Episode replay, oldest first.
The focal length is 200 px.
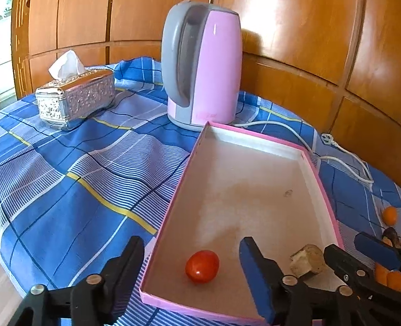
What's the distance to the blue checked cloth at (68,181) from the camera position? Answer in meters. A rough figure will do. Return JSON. {"value_m": 0.22}
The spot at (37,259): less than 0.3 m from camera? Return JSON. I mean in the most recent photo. {"value": true}
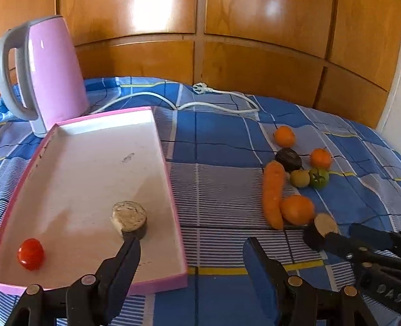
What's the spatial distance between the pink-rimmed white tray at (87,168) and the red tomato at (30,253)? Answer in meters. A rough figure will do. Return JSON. {"value_m": 0.14}
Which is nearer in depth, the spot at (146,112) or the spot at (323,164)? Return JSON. {"value": "spot at (323,164)"}
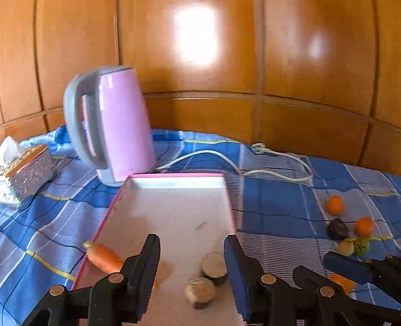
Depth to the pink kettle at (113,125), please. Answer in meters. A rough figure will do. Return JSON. {"value_m": 0.34}
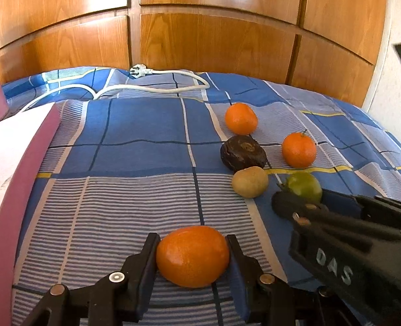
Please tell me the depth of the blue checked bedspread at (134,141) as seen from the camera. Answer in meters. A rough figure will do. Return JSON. {"value_m": 0.19}
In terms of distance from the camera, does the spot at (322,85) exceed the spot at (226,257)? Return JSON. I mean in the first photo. {"value": true}
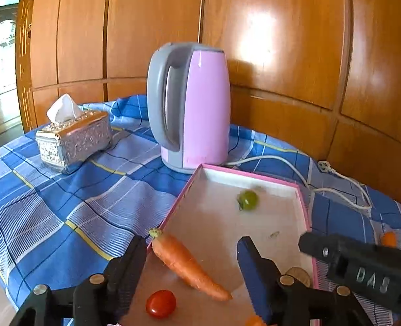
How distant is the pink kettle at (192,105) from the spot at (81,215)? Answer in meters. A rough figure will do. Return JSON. {"value_m": 0.24}
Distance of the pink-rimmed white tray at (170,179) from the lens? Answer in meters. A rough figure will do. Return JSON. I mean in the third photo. {"value_m": 0.37}
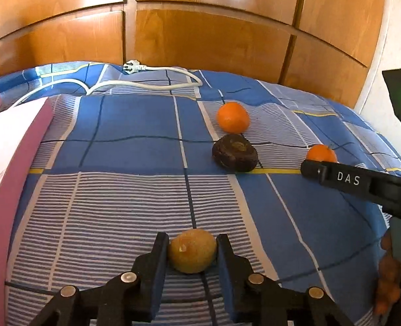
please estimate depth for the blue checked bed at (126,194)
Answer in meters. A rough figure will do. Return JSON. {"value_m": 0.14}
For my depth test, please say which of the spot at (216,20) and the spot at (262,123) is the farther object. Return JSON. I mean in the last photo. {"value": "spot at (216,20)"}
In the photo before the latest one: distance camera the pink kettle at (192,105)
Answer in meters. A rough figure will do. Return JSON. {"value_m": 0.32}
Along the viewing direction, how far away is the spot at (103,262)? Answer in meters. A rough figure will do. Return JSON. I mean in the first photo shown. {"value_m": 0.14}
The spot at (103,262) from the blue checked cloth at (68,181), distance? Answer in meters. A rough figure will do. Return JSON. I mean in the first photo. {"value_m": 0.13}
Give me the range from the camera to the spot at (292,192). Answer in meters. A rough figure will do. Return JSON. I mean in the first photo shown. {"value_m": 0.26}
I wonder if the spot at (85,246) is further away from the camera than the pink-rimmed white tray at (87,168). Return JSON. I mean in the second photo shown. {"value": false}
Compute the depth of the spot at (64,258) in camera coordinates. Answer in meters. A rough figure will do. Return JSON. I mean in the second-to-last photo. {"value_m": 0.18}
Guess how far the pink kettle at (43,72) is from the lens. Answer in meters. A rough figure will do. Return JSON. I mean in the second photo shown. {"value_m": 0.24}
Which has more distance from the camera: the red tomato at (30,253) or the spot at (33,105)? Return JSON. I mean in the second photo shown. {"value": "spot at (33,105)"}
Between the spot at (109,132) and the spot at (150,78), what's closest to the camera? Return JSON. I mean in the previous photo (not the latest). {"value": "spot at (150,78)"}
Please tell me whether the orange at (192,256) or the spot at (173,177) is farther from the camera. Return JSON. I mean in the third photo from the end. {"value": "spot at (173,177)"}
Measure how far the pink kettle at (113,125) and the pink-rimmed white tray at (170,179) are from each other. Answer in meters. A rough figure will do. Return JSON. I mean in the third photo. {"value_m": 0.15}
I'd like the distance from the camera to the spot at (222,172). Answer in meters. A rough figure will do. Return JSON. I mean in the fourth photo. {"value_m": 0.17}
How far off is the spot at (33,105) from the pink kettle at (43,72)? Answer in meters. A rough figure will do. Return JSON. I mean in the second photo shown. {"value_m": 0.06}
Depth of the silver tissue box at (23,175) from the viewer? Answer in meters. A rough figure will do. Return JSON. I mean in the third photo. {"value_m": 0.32}
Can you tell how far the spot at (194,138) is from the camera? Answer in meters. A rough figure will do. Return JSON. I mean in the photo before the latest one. {"value_m": 0.35}
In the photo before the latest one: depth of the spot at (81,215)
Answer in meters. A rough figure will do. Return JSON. {"value_m": 0.25}
